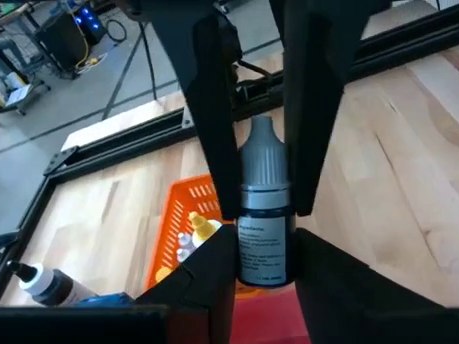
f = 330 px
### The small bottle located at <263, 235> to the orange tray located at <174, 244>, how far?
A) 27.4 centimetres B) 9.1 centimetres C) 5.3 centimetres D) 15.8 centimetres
A

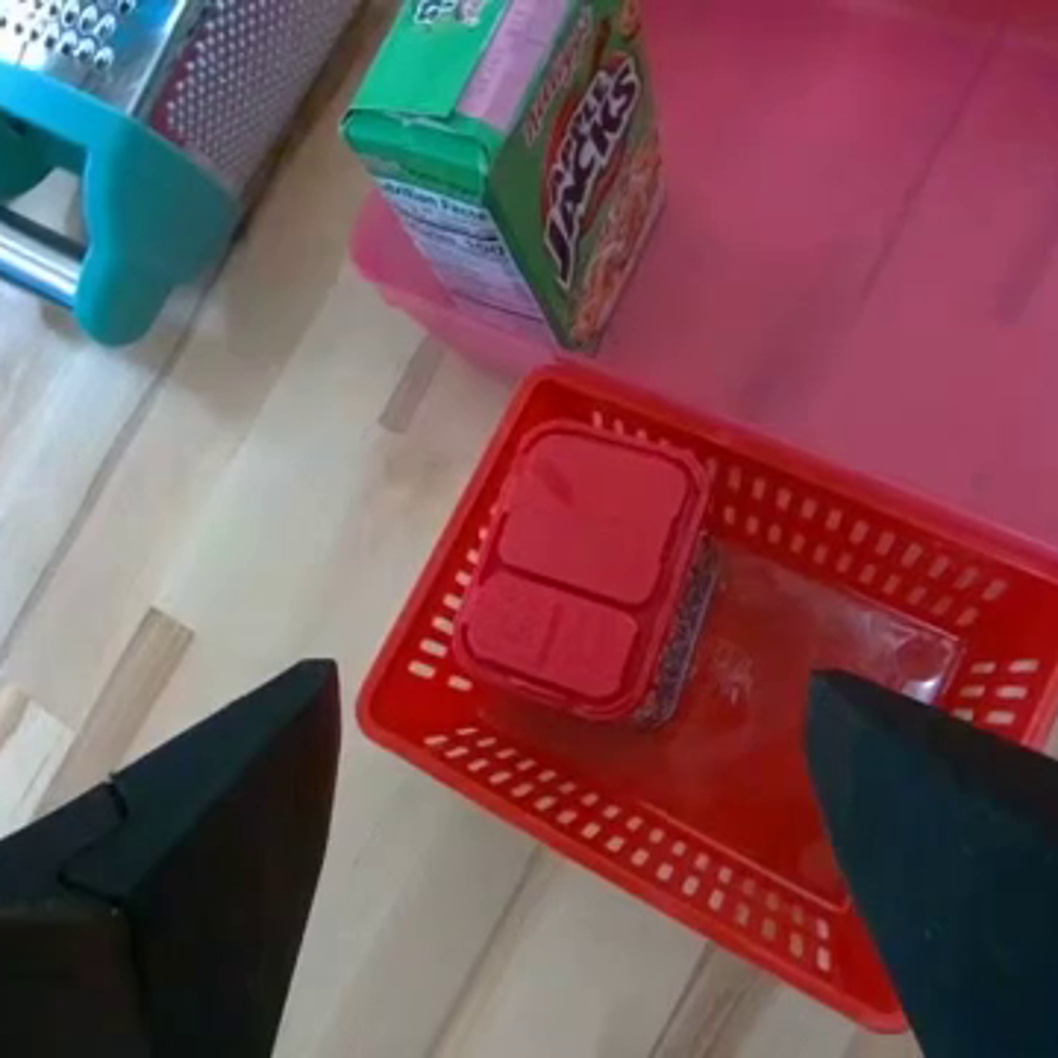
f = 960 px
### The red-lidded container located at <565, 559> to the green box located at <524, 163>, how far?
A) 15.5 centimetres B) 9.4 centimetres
B

